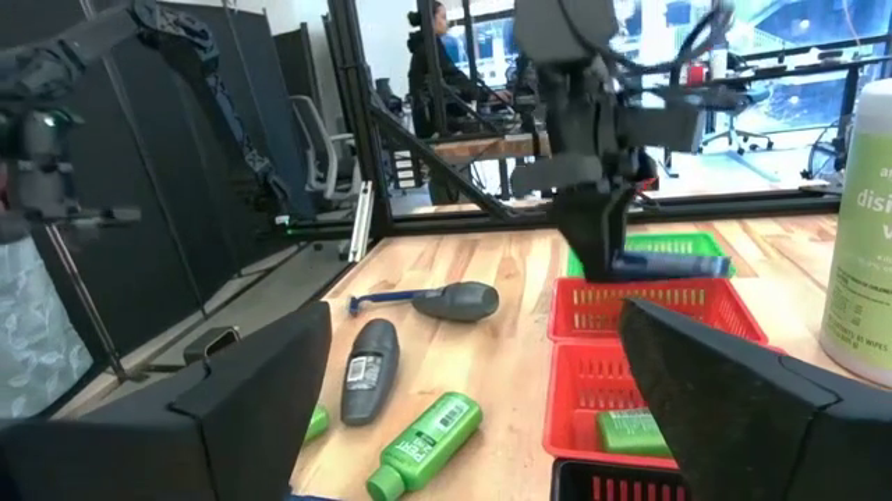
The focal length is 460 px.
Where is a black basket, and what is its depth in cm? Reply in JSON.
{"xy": [587, 480], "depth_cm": 24.3}
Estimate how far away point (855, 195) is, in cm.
32.2
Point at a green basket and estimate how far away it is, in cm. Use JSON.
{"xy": [694, 244], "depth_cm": 50.5}
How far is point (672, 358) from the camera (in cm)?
9.4
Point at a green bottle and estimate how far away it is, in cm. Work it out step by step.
Pixel: (416, 454)
Opposite edges: (404, 431), (441, 467)
Apparent span = sqrt((441 - 404)^2 + (467 - 431)^2) = 52 px
Actual span: about 3.5 cm
Distance from the camera = focal length * actual span / apparent span = 460 * 3.5 / 52 = 31.0 cm
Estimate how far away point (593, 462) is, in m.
0.240
